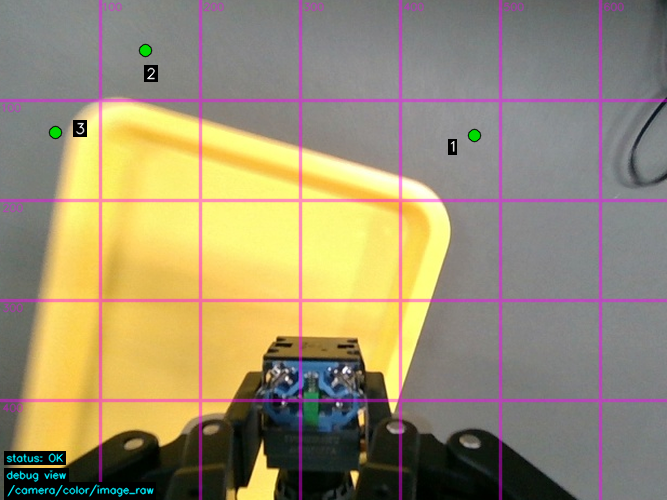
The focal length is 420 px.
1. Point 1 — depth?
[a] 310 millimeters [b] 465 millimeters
[a] 310 millimeters
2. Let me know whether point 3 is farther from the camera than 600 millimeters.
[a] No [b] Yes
[a] No
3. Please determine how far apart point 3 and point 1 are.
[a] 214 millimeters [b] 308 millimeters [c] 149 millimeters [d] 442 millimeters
[b] 308 millimeters
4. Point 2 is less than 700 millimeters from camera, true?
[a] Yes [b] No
[a] Yes
